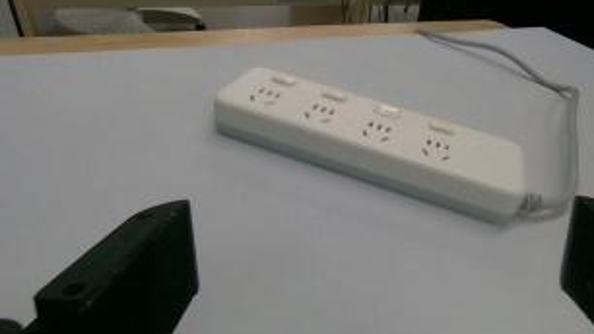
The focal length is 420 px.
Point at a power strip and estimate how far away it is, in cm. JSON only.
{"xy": [389, 146], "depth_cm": 27.8}
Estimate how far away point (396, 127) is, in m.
0.299
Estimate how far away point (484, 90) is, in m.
0.452
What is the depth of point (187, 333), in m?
0.184
